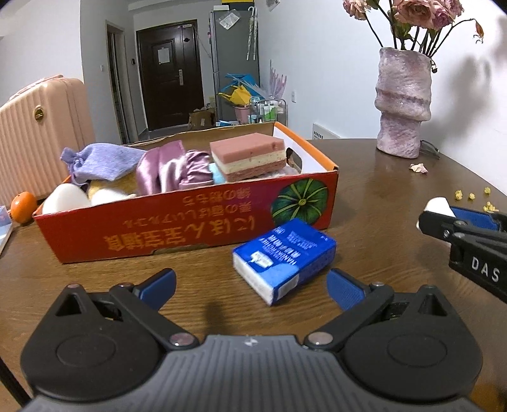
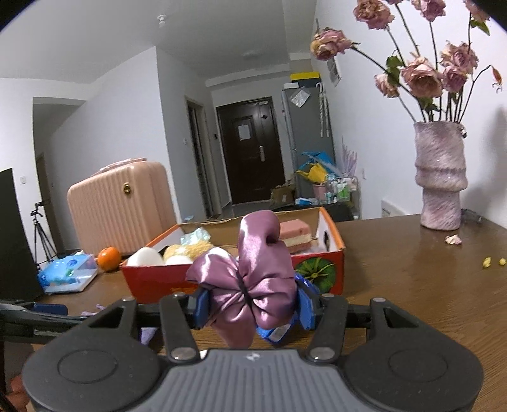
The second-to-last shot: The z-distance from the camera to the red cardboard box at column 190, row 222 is 21.3cm.
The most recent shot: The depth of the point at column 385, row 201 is 129.7cm.
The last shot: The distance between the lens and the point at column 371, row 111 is 124.7cm.
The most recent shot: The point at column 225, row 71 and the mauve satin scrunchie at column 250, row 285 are 477.7cm apart.
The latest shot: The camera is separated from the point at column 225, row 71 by 377.6cm.
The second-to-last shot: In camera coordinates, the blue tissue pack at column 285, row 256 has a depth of 18.3cm.
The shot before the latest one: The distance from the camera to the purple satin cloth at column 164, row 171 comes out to 20.7cm.
